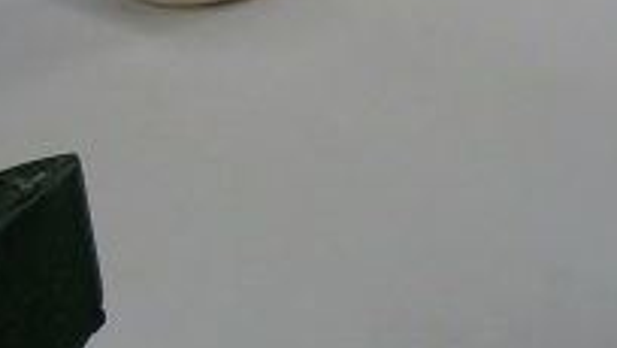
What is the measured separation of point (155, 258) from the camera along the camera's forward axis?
0.208 m

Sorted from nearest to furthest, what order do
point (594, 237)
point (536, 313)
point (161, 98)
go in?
point (536, 313) < point (594, 237) < point (161, 98)

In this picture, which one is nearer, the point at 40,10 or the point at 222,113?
the point at 222,113

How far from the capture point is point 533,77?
281 millimetres

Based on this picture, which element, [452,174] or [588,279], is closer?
[588,279]

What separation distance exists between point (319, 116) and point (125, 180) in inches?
3.08

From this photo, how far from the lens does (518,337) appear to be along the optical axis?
168 mm

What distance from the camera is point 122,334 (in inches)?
7.23

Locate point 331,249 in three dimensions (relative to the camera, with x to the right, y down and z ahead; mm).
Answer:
(8, 23, 203)

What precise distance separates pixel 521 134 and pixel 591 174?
33 millimetres

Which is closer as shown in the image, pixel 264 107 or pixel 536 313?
pixel 536 313

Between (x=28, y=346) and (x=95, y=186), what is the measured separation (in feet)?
0.556

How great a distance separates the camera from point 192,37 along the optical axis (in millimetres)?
339

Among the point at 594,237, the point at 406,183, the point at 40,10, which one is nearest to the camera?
the point at 594,237

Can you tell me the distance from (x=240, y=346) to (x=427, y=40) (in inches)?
7.73

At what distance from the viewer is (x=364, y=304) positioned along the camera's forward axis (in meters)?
0.184

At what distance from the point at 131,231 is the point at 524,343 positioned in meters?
0.128

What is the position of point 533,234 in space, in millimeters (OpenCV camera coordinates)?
(71, 19, 200)

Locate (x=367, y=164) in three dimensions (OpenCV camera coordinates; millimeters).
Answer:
(22, -3, 238)

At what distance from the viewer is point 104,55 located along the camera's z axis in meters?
0.330

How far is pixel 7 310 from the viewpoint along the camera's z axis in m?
0.075

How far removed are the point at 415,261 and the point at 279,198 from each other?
0.182 ft

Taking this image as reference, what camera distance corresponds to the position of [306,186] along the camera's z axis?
23.1cm
